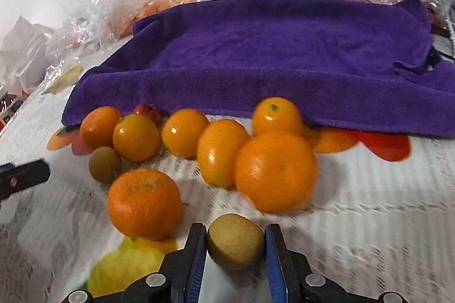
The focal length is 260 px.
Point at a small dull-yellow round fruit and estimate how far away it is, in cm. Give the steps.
Pixel: (235, 246)
Edges: (235, 213), (235, 270)
Size in the image = 270 - 213 = 57 px
Real size: about 2.6 cm
Distance = focal length * real size / size in the image = 260 * 2.6 / 57 = 11.9 cm
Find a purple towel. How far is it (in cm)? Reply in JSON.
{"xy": [357, 65], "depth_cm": 20.5}
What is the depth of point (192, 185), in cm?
16.1
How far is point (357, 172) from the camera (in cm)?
14.6
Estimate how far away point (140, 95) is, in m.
0.20
